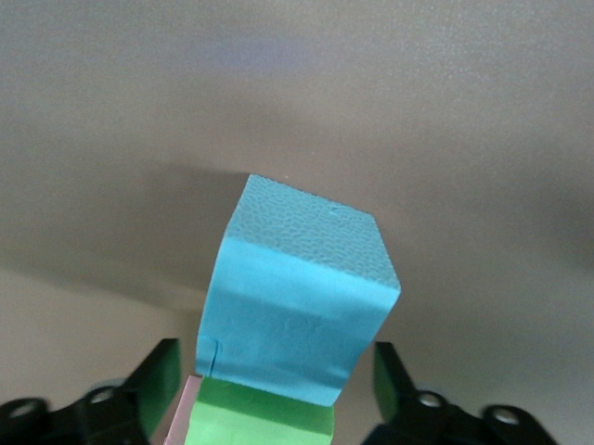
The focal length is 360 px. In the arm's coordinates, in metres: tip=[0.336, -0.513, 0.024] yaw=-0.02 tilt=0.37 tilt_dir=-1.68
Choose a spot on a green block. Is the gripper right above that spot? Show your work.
Green block: pixel (265, 422)
Spot straight below the gripper: (277, 362)
Gap right in the image ≈ -0.002 m
Gap up in the image ≈ -0.003 m
Image right, in the arm's axes = (cos(yaw), sin(yaw)) = (cos(-0.02), sin(-0.02)) = (1.000, -0.020)
Image up, in the arm's axes = (-sin(yaw), cos(yaw)) = (0.020, 1.000)
Move = gap right × image right + gap up × image up = -0.002 × (1.000, -0.020) + (-0.003) × (0.020, 1.000) = (-0.002, -0.003) m
Goal = tip + move = (0.336, -0.513) + (-0.002, -0.003) = (0.334, -0.516) m
Length of the move = √((-0.002)² + (-0.003)²) = 0.004 m
Lined up (within 0.02 m)? 0.004 < 0.02, so yes
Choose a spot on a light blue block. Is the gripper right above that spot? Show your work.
Light blue block: pixel (297, 296)
Spot straight below the gripper: (277, 362)
Gap right in the image ≈ 0.012 m
Gap up in the image ≈ 0.060 m
Image right, in the arm's axes = (cos(yaw), sin(yaw)) = (cos(-0.02), sin(-0.02)) = (1.000, -0.020)
Image up, in the arm's axes = (-sin(yaw), cos(yaw)) = (0.020, 1.000)
Move = gap right × image right + gap up × image up = 0.012 × (1.000, -0.020) + 0.060 × (0.020, 1.000) = (0.013, 0.060) m
Goal = tip + move = (0.336, -0.513) + (0.013, 0.060) = (0.349, -0.453) m
Length of the move = √(0.013² + 0.060²) = 0.061 m
Lined up (within 0.02 m)? 0.061 ≥ 0.02, so no
